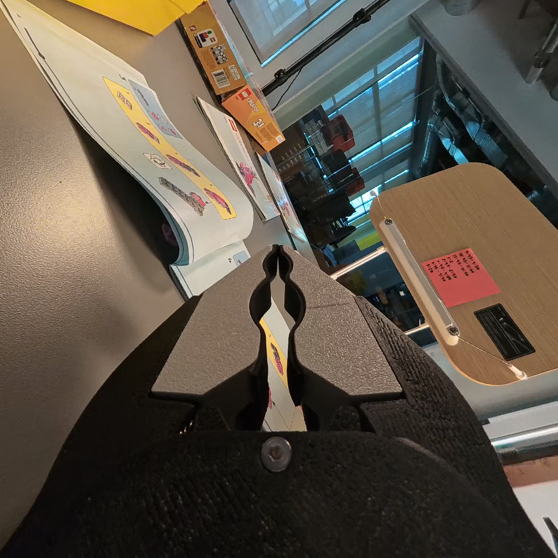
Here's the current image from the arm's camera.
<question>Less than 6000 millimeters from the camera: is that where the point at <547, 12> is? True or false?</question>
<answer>True</answer>
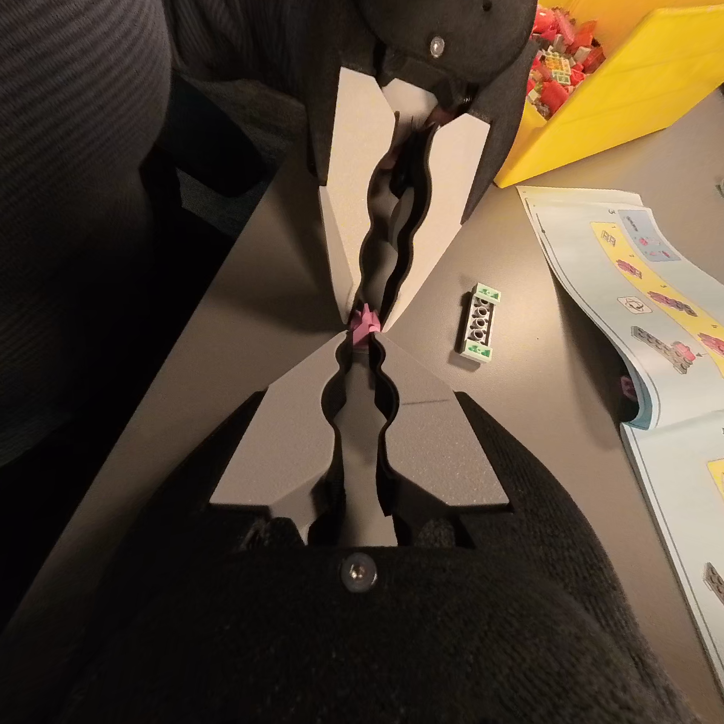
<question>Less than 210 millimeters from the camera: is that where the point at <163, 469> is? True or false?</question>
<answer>True</answer>
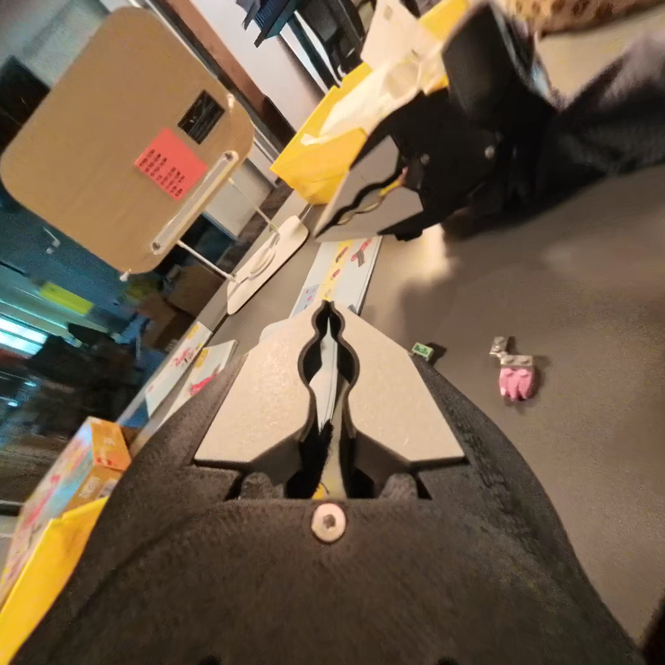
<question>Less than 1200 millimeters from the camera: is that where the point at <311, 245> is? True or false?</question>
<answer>True</answer>
